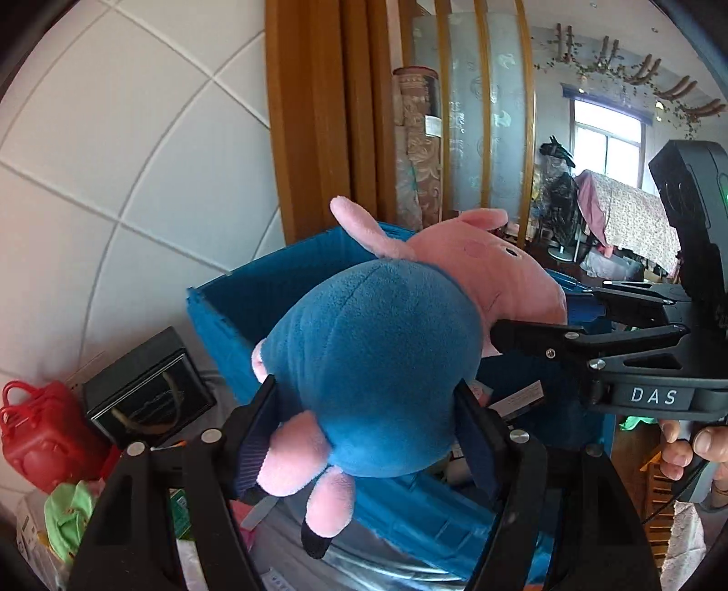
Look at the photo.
**Can you tell if the spot at (481,192) is more than 90 centimetres away from the camera? Return a boolean.**
True

**What's the distance between the spot at (317,209) and the spot at (194,305)? Round it.**
52 centimetres

**what is distance of the spot at (194,305) to the camera
Round it.**
36 centimetres

**Is the spot at (521,184) or is the spot at (554,389) the farther one from the camera?**
The spot at (521,184)

**I'd like to know which is nearer the camera: the spot at (317,209) or the spot at (319,331).**
The spot at (319,331)

